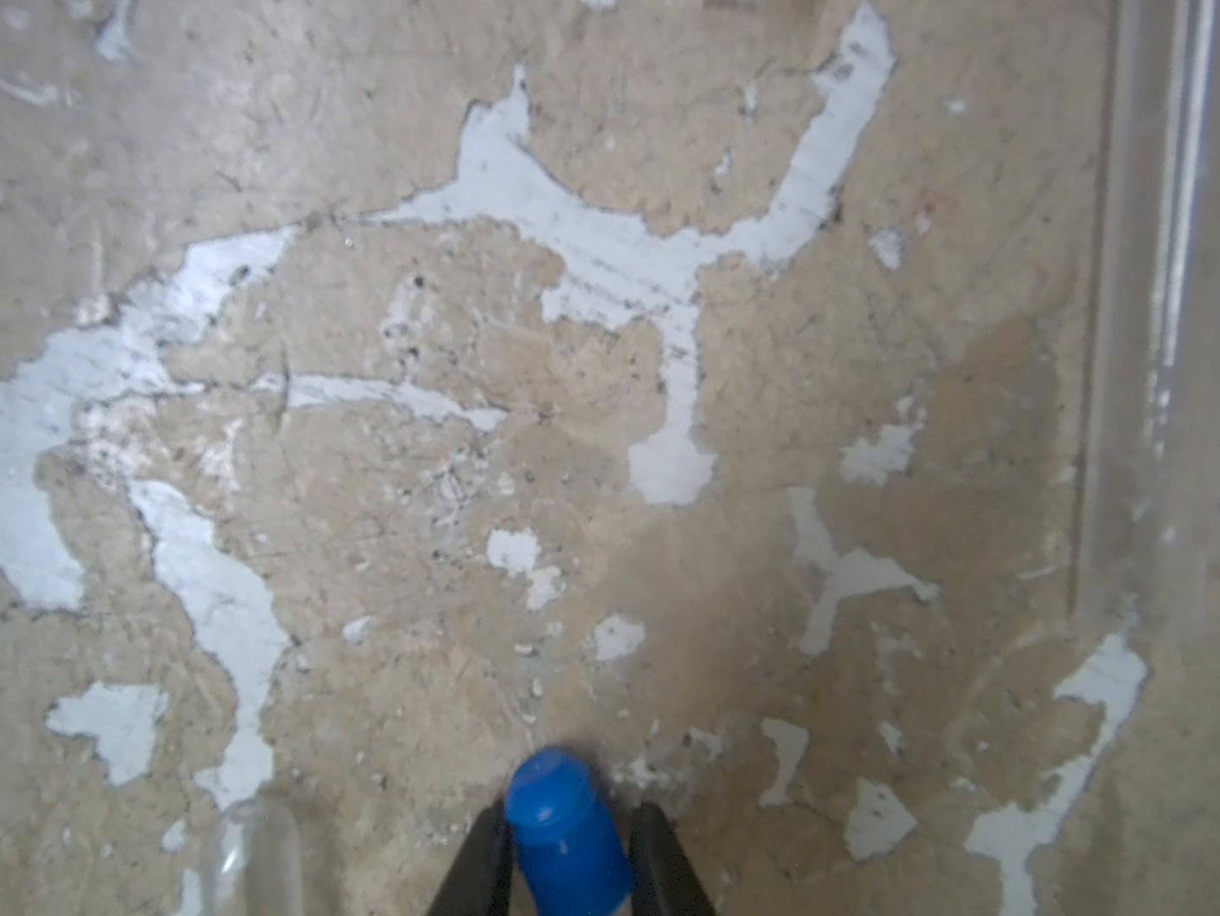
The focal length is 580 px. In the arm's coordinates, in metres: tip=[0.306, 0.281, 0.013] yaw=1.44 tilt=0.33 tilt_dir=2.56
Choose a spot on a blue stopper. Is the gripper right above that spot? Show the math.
Blue stopper: at (574, 865)
Spot straight below the gripper: (571, 839)
Gap right in the picture ~ -0.001 m
Gap up in the picture ~ 0.003 m
Picture right, in the arm's axes = (cos(yaw), sin(yaw)) = (cos(1.44), sin(1.44)) = (0.130, 0.991)
Picture up, in the arm's axes = (-sin(yaw), cos(yaw)) = (-0.991, 0.130)
Move = gap right * picture right + gap up * picture up = -0.001 * (0.130, 0.991) + 0.003 * (-0.991, 0.130) = (-0.003, -0.001) m
Goal = tip + move = (0.306, 0.281) + (-0.003, -0.001) = (0.303, 0.280) m
Distance to move = sqrt((-0.003)**2 + (-0.001)**2) = 0.003 m
Lined up (within 0.02 m)? 0.003 < 0.02, so yes
